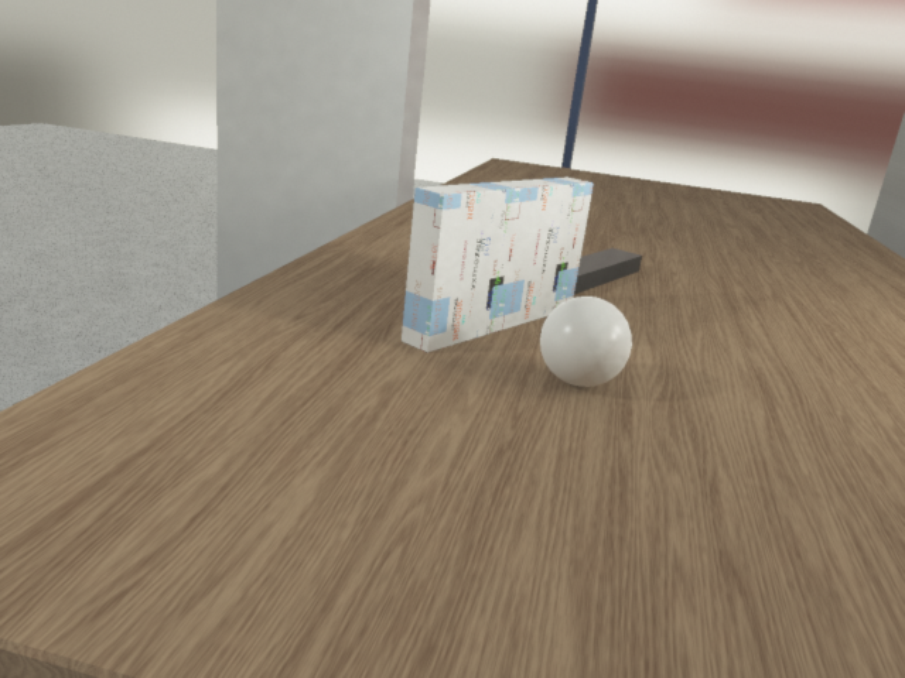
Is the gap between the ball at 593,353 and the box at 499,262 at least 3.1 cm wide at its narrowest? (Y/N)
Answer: Y.
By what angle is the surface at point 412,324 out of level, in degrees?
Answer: 90
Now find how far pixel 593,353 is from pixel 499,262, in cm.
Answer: 11.8
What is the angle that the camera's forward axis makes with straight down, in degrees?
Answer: 70
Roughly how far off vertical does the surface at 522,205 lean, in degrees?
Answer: 0
